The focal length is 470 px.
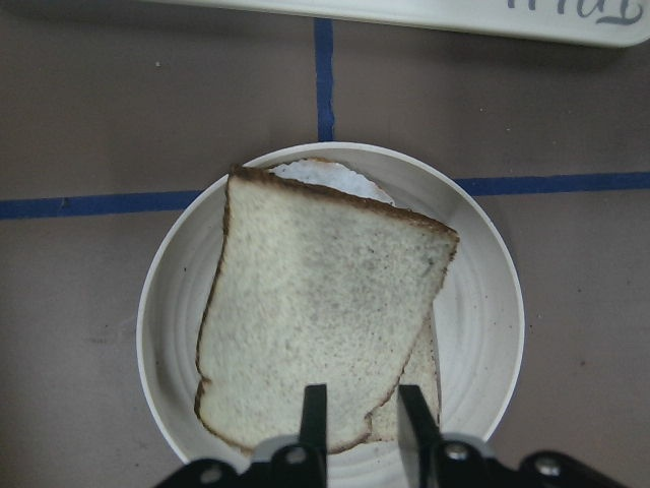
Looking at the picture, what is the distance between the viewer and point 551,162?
269 millimetres

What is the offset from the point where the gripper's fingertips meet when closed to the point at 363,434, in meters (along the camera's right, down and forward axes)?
(0.007, 0.043, 0.089)

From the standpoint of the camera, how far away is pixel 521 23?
257mm

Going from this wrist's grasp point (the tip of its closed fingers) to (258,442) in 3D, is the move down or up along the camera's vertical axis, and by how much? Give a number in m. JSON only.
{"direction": "down", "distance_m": 0.041}

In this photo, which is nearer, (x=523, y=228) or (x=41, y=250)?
(x=41, y=250)

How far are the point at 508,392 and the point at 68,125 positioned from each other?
0.269m

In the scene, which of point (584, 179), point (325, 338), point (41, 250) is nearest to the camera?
point (325, 338)

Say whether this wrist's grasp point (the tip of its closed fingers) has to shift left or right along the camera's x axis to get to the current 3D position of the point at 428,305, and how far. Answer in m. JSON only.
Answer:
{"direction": "right", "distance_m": 0.037}

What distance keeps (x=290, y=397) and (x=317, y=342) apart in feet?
0.104

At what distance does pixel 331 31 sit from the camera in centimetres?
24.9

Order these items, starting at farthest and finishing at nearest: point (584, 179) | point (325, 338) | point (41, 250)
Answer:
point (584, 179) → point (41, 250) → point (325, 338)

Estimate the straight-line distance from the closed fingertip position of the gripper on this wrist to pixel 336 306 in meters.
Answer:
0.066

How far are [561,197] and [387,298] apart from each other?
0.129 m

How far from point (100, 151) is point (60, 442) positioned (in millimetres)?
160

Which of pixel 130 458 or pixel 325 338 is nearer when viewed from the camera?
pixel 325 338

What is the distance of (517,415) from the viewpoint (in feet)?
0.932

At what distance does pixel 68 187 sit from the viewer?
244mm

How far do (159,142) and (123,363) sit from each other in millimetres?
121

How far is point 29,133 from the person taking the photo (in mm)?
240

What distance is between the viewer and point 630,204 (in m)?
0.276

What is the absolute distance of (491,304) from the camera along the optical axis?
0.843ft

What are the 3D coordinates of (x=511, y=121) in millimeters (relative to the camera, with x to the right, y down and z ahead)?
(103, -69, 264)

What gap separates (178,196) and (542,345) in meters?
0.226

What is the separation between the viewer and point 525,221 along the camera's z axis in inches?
10.70

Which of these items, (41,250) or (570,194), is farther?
(570,194)

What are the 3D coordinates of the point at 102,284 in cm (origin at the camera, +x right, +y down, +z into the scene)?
(-12.0, 2.1, 25.2)

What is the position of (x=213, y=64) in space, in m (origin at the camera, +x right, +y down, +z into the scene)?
(-0.059, -0.093, 0.245)
